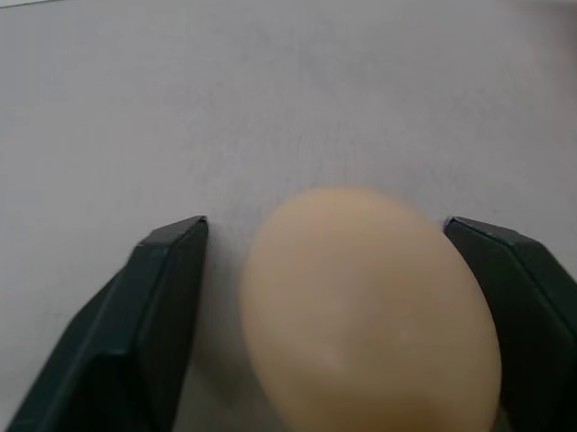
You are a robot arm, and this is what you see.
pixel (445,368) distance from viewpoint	6.5 centimeters.
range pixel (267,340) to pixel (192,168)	6.0 centimeters.
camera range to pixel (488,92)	13.1 centimeters.
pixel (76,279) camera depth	9.6 centimeters.
